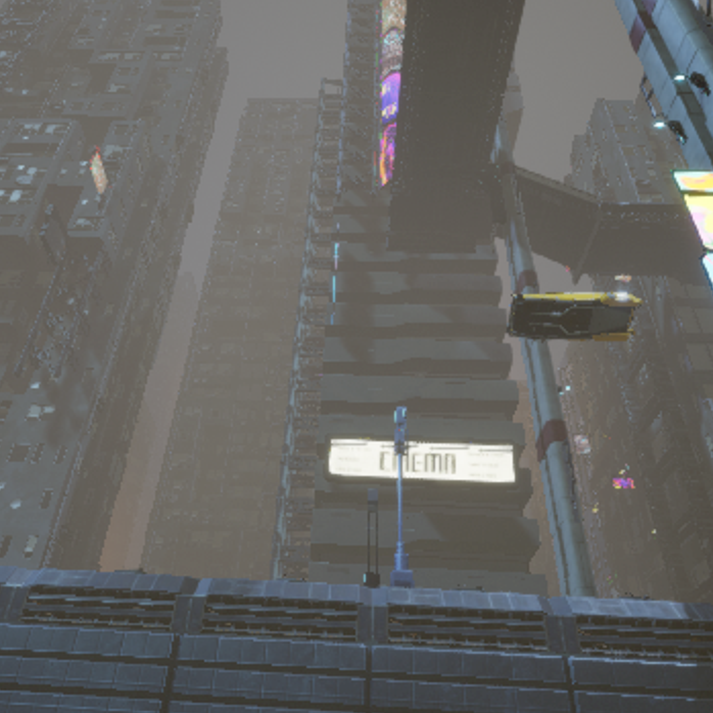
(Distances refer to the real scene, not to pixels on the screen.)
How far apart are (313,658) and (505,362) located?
2608 cm

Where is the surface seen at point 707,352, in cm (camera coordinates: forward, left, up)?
(4219, -2173, 22)

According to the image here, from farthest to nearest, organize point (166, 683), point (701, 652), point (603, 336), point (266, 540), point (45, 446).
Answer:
point (266, 540)
point (45, 446)
point (603, 336)
point (701, 652)
point (166, 683)

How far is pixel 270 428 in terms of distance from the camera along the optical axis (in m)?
68.1

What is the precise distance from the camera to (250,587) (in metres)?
21.9

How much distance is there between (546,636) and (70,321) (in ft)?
126

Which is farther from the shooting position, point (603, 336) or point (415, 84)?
point (415, 84)

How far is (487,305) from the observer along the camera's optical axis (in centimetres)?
4654

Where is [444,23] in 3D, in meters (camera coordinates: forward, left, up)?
(34.23, -4.41, 17.11)

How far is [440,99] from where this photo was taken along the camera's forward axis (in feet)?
123

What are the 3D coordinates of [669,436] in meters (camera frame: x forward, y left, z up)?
(40.54, -18.67, -4.82)

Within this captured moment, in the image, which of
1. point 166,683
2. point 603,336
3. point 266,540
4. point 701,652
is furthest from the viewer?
point 266,540

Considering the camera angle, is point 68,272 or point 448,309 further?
point 68,272

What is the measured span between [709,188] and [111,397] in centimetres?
4427

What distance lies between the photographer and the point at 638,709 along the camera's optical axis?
63.8ft

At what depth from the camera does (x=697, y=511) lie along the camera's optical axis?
123 feet

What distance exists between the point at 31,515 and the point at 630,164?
5032 centimetres

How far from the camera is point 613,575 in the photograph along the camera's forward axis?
165 ft

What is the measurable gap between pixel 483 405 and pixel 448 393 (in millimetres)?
2289

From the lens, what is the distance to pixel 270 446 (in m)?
67.9

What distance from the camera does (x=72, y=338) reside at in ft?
139

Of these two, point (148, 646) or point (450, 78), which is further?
point (450, 78)

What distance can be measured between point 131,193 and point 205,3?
3605cm
